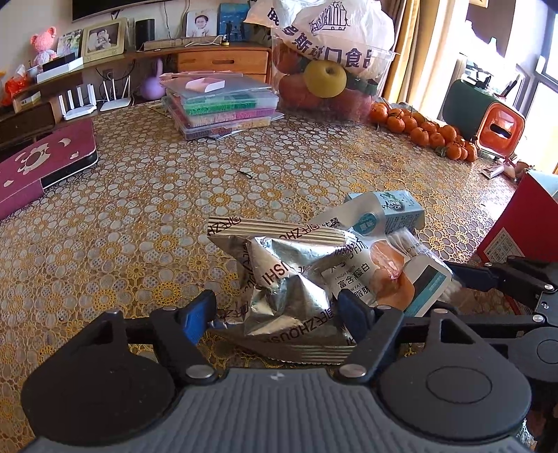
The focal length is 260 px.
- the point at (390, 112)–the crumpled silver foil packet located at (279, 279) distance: 458 mm
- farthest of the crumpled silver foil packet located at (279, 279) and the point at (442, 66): the point at (442, 66)
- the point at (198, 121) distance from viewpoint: 301 mm
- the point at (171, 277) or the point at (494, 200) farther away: the point at (494, 200)
